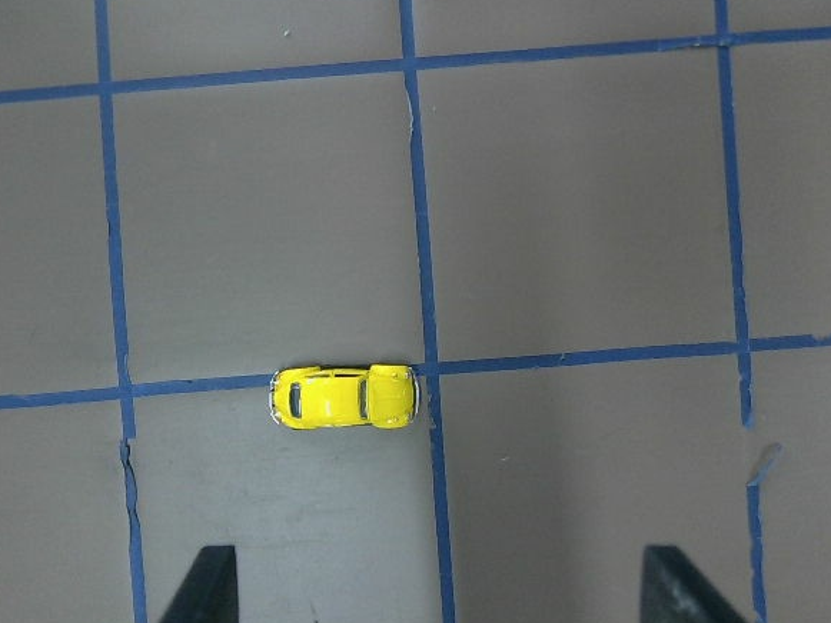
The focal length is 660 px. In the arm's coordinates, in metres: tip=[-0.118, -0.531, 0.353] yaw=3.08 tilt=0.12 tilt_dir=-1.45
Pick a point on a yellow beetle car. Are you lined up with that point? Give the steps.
Yellow beetle car: pixel (311, 396)
Spot straight below the gripper: (410, 405)
Gap right in the picture ≈ -0.072 m
Gap up in the picture ≈ 0.009 m
Picture right, in the arm's axes = (cos(yaw), sin(yaw)) = (cos(3.08), sin(3.08)) = (-0.998, 0.062)
Picture up, in the arm's axes = (-sin(yaw), cos(yaw)) = (-0.062, -0.998)
Move = gap right · picture right + gap up · picture up = -0.072 · (-0.998, 0.062) + 0.009 · (-0.062, -0.998) = (0.071, -0.013) m
New position = tip + move = (-0.118, -0.531) + (0.071, -0.013) = (-0.047, -0.544) m
Length of the move = √(0.071² + (-0.013)²) = 0.072 m
Lined up (within 0.02 m)? 0.072 ≥ 0.02, so no
